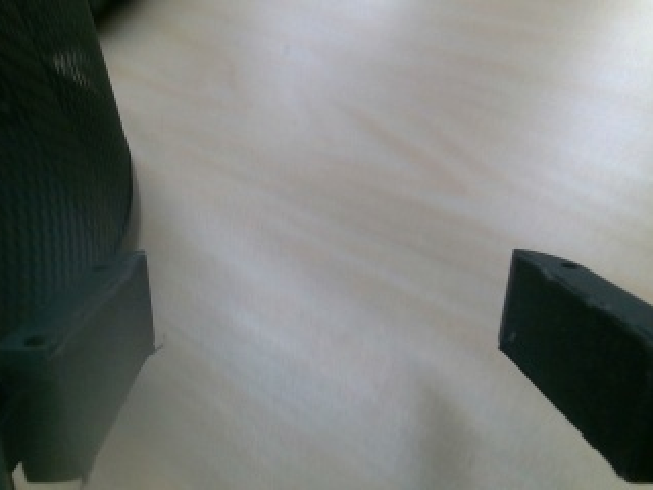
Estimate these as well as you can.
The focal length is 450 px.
Looking at this photo, what's the depth of the point at <315, 135>?
186 millimeters
Looking at this photo, what's the depth of the point at <215, 86>?
201 millimeters
Looking at this photo, what's the depth of the point at <160, 246>?
152 millimeters
Looking at this photo, what's the depth of the point at <382, 201>?
169 millimeters
Looking at this photo, what's the depth of the point at <43, 27>?
102 millimeters
Looking at this photo, what's the depth of the point at <354, 92>?
203 millimeters
Range to the point at <241, 288>?
145 millimeters
How far is the point at <241, 288> located from the point at <315, 135>?
76 millimeters
